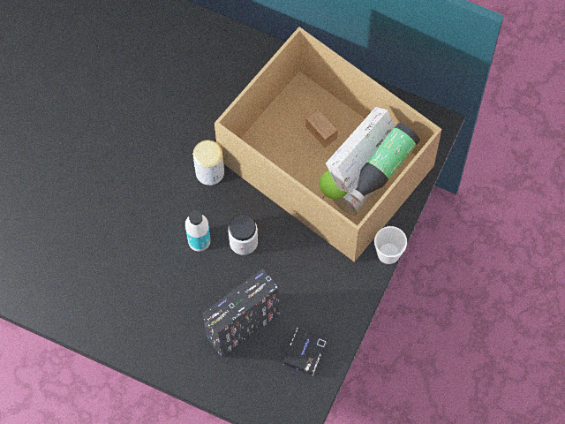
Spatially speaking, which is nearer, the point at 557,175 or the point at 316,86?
the point at 316,86

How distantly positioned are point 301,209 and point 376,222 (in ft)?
0.567

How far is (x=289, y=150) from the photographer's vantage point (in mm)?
3929

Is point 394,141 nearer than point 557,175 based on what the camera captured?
Yes

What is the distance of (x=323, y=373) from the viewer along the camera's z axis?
12.307 ft

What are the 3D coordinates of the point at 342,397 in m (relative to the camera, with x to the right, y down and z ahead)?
(0.160, 0.491, 4.484)

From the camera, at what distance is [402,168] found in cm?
391.2

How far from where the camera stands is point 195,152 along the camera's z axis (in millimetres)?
3801

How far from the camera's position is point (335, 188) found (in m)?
3.759

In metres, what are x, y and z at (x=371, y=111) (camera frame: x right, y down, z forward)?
(0.204, -0.231, 3.893)

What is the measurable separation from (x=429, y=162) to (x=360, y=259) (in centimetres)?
26.9

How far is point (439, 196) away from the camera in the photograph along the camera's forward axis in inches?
184.04

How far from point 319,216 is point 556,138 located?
4.004 feet

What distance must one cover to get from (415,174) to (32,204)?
88.3 centimetres

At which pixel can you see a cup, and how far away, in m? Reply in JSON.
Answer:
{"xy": [390, 244], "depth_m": 3.848}

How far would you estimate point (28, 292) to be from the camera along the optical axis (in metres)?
3.819

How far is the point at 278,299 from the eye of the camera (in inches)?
144.95

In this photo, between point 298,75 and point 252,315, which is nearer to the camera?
point 252,315
